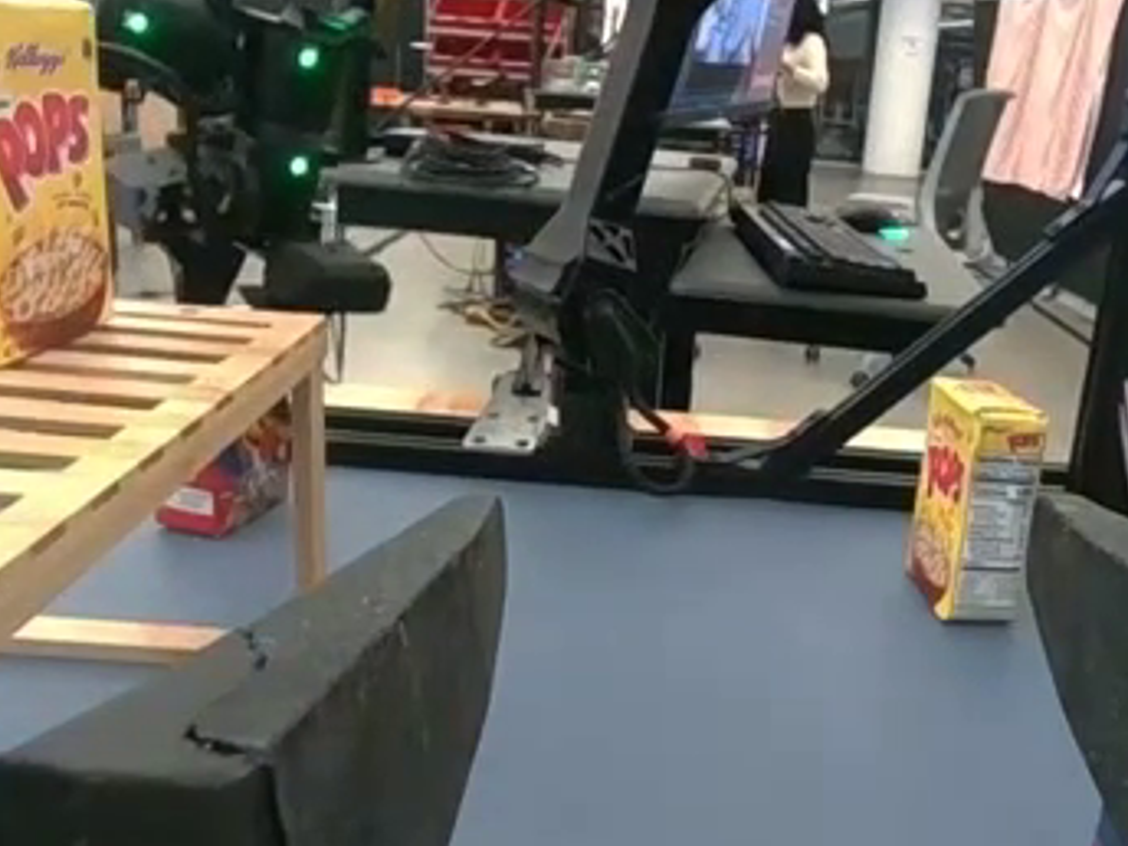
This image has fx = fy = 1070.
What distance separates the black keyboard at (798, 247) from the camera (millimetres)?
1180
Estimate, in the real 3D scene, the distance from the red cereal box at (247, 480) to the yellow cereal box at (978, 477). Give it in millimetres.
415
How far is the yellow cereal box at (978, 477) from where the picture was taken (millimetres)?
565
